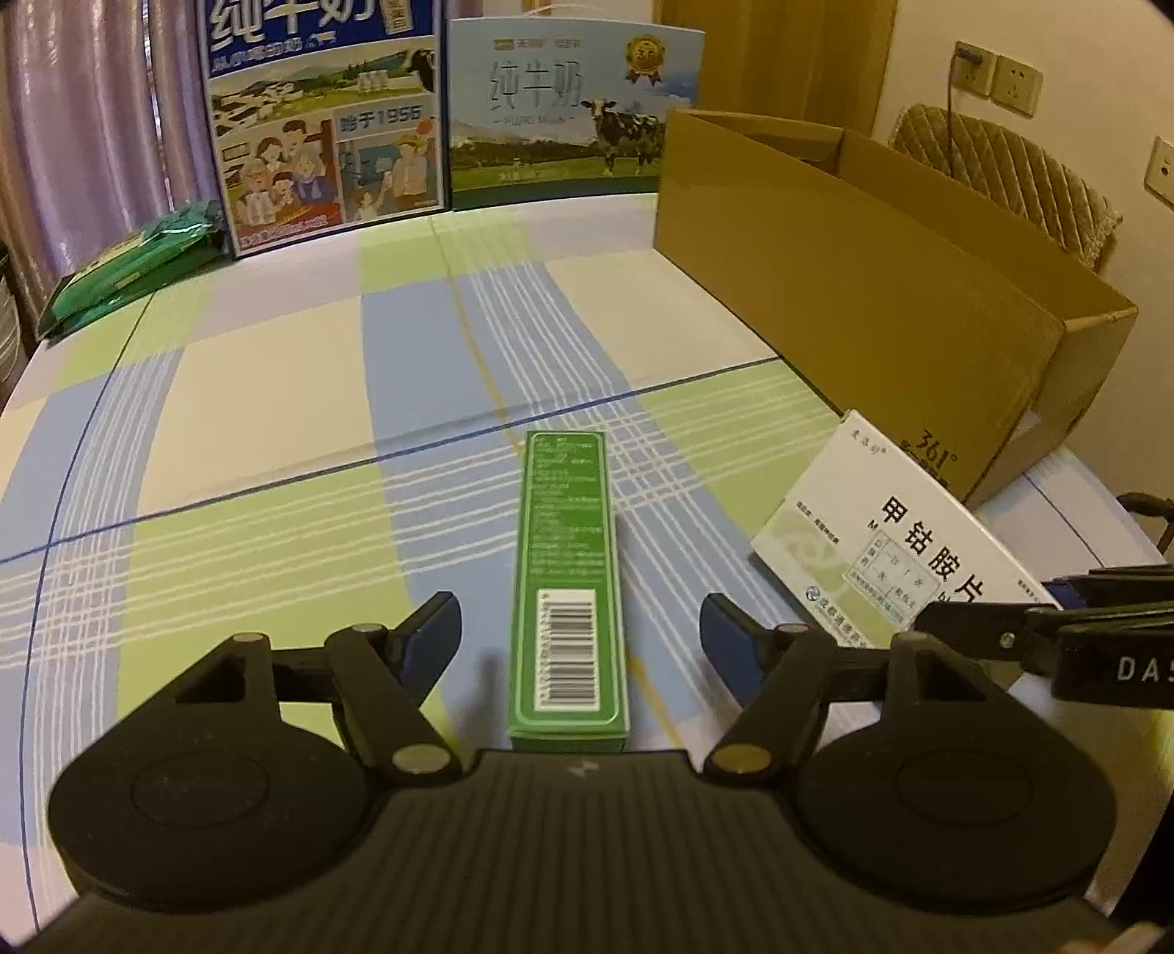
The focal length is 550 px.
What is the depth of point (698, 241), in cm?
38.6
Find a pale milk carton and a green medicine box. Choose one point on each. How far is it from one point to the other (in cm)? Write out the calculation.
Pale milk carton: at (573, 118), depth ≈ 46.5 cm
Green medicine box: at (569, 580), depth ≈ 15.1 cm
Gap in the image plane ≈ 38.1 cm
Depth gap = 46.5 - 15.1 = 31.4 cm
Total distance = sqrt(gap in the image plane^2 + depth gap^2) = sqrt(38.1^2 + 31.4^2) = 49.4 cm
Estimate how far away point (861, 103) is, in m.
0.728
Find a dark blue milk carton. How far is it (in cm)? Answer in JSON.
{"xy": [323, 125], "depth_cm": 37.4}
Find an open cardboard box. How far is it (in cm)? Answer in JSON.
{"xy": [866, 294], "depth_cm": 25.7}
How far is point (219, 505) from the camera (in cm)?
23.2
